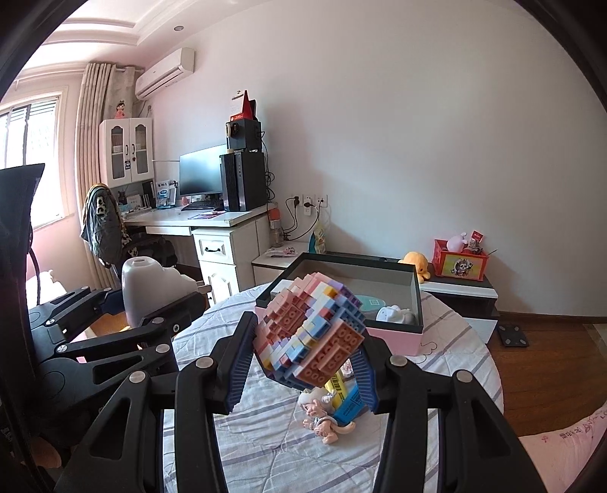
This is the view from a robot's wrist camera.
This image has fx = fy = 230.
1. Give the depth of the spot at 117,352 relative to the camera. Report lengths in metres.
Its depth is about 0.083 metres.
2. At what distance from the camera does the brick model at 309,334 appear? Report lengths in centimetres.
Roughly 8.4 centimetres from the viewpoint.
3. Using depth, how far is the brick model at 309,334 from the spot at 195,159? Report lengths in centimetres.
Somewhere around 184.8 centimetres.
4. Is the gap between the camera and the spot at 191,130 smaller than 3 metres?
Yes
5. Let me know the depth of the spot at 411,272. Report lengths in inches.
19.4 inches.
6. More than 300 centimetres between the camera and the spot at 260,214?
No
